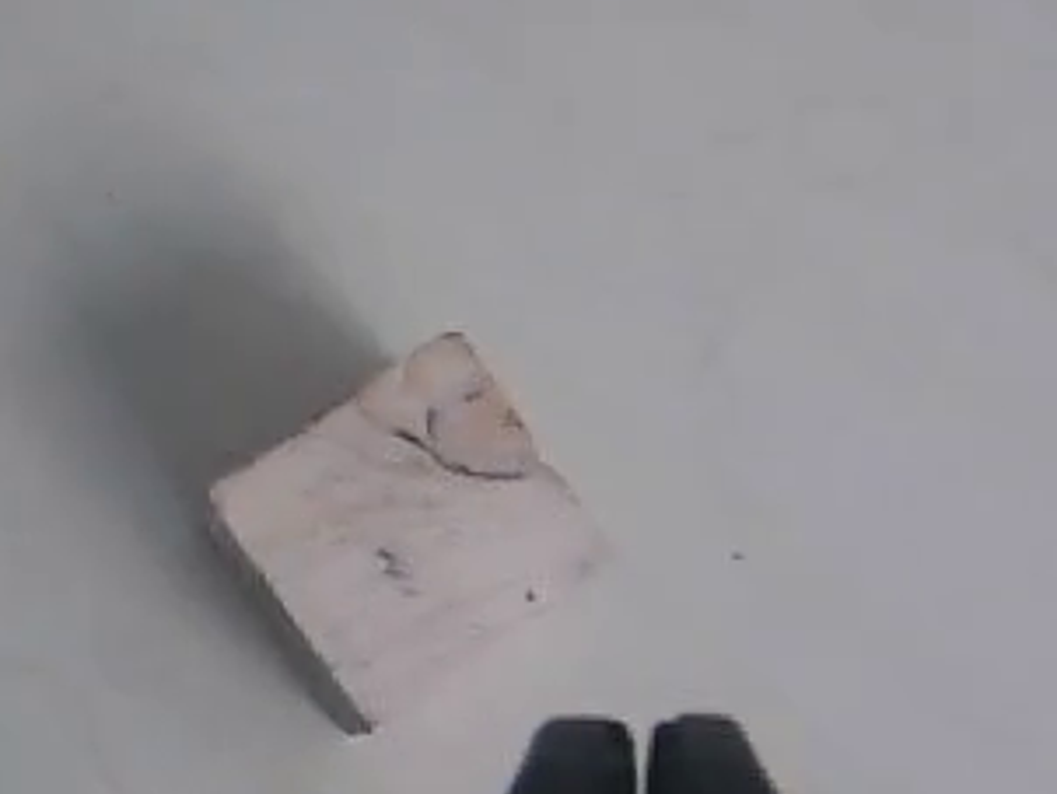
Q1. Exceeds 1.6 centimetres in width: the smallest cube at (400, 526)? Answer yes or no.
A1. yes

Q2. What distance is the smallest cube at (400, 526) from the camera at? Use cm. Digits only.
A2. 22.2

